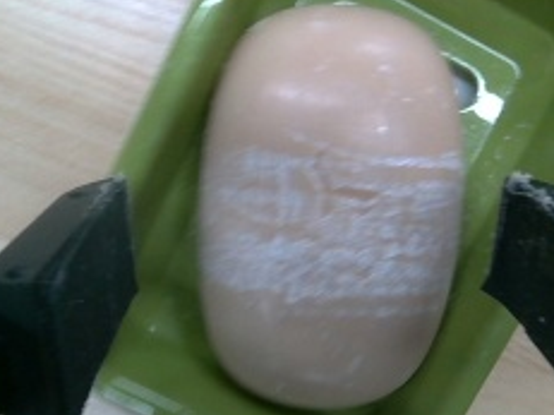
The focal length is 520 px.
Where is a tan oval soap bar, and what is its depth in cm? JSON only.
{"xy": [332, 164], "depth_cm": 9.8}
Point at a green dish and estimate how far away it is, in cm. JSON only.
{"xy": [538, 17], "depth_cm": 12.6}
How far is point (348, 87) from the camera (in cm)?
9.5
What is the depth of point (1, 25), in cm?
13.7
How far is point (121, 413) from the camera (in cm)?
14.6
